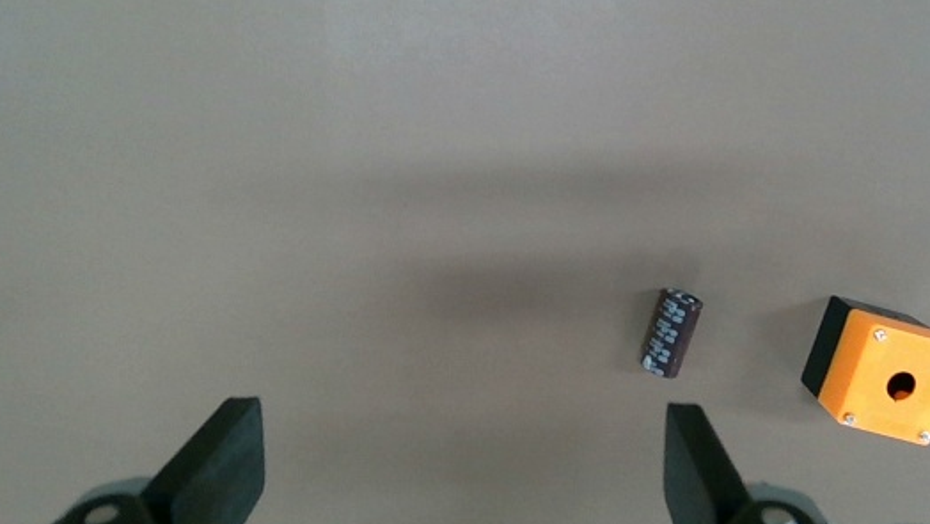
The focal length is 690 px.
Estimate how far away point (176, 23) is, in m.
0.495
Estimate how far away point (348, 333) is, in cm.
53.3
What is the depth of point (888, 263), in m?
0.534
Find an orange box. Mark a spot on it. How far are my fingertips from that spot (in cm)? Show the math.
Where the fingertips would meet: at (470, 420), depth ≈ 16.4 cm
Orange box: at (879, 370), depth ≈ 48.0 cm
Forward = object depth − fingertip depth = 48.0 − 16.4 = 31.6 cm
Right of the fingertips ≈ 26.7 cm
Down from the fingertips ≈ 8.1 cm
Straight-line distance = √(forward² + right² + down²) = √(31.6² + 26.7² + 8.1²) = 42.2 cm
